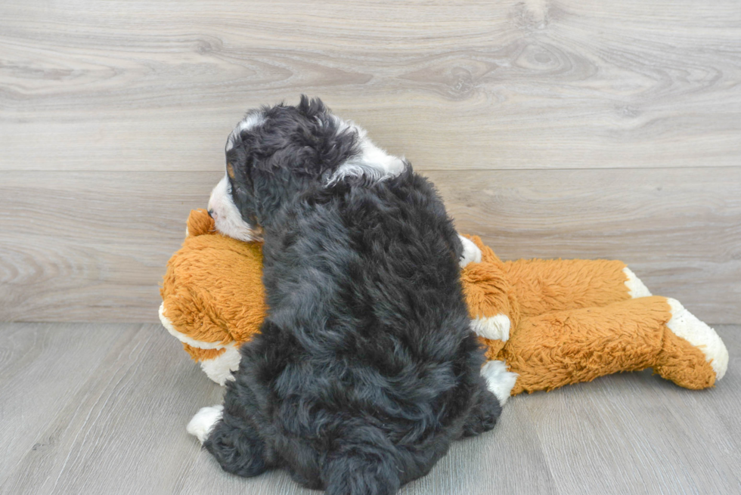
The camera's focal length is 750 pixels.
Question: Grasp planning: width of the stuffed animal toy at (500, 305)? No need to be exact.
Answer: 14 centimetres

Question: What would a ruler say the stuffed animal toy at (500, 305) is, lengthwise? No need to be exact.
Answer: 48 centimetres

